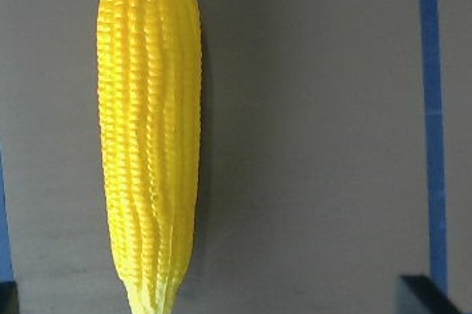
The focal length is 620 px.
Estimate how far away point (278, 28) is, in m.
0.331
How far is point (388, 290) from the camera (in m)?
0.347
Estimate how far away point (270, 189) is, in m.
0.340
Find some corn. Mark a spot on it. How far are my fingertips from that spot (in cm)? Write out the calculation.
Where the fingertips would meet: at (201, 293), depth: about 16.0 cm
Corn: at (148, 23), depth: about 28.7 cm
Forward = object depth - fingertip depth = 28.7 - 16.0 = 12.7 cm
Right of the fingertips: about -1.5 cm
Down from the fingertips: about -8.0 cm
Total distance = sqrt(forward^2 + right^2 + down^2) = sqrt(12.7^2 + (-1.5)^2 + (-8.0)^2) = 15.1 cm
